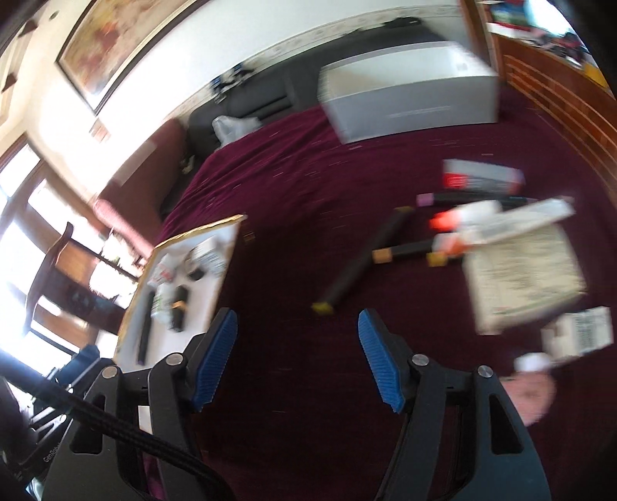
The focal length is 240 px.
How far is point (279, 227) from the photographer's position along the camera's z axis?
0.33 metres

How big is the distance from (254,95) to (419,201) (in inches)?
53.93

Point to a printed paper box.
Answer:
(524, 273)

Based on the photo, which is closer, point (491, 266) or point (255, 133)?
point (491, 266)

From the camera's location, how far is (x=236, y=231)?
12.15 inches

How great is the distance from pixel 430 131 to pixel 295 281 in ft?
1.07

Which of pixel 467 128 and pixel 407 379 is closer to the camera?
pixel 407 379

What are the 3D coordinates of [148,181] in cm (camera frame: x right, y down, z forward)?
(-93.7, -45.8, 124.1)

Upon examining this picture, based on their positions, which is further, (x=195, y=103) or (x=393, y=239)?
(x=195, y=103)

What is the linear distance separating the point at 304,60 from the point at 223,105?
58.7cm

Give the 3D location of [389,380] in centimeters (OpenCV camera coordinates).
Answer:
(3.3, 4.5, 7.1)

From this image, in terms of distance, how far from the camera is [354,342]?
19.9 centimetres

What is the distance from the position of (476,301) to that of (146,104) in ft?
7.40

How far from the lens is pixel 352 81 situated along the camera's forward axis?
0.40m

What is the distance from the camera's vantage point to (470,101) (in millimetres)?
236

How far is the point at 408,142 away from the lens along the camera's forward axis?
31.8 cm

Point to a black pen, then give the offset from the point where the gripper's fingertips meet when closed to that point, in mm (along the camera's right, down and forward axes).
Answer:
(362, 262), offset (64, -28, 100)

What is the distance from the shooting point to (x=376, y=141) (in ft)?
1.15

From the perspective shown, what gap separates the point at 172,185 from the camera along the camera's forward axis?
141.5 cm
